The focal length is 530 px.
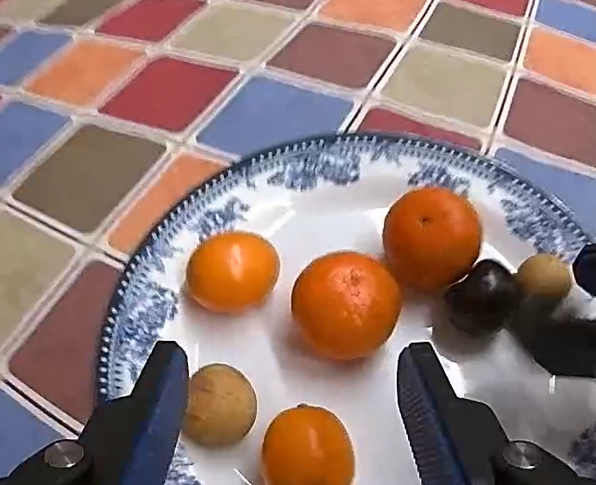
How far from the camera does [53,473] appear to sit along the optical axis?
7.3cm

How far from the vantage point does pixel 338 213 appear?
0.796 feet

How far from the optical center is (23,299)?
0.734 ft

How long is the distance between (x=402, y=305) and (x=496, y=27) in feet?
0.834

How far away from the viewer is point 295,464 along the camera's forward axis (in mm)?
147

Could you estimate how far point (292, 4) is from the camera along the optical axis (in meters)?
0.372

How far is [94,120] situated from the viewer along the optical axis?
298 mm

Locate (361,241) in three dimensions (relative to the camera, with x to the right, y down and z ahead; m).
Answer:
(0.028, 0.000, 0.234)

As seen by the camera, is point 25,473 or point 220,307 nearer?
point 25,473

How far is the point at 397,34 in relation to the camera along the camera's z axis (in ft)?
1.129

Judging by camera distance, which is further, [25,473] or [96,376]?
[96,376]

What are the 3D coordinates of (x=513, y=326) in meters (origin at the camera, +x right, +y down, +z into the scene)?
(0.087, 0.034, 0.201)

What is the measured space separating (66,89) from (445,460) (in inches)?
12.86

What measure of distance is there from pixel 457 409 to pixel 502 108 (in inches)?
9.70

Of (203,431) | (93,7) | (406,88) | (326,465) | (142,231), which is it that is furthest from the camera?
(93,7)

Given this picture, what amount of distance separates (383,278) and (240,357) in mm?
63

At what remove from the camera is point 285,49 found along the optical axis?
0.334m

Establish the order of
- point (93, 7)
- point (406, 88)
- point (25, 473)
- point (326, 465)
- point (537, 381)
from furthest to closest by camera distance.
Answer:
point (93, 7) → point (406, 88) → point (537, 381) → point (326, 465) → point (25, 473)

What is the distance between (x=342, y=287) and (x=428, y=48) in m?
0.219

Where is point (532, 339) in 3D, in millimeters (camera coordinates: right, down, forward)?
(71, 30, 149)

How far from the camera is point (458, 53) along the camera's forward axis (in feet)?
1.082

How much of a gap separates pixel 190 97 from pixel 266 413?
198mm

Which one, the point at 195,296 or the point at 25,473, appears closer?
the point at 25,473
